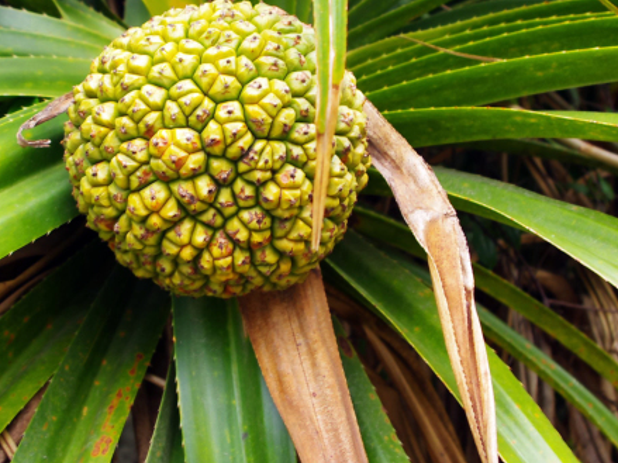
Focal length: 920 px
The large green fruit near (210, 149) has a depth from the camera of 51.9 centimeters.
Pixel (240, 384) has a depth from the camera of 59.7 centimeters.
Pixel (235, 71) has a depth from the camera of 52.6 centimeters.
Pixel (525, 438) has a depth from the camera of 57.8 centimeters.
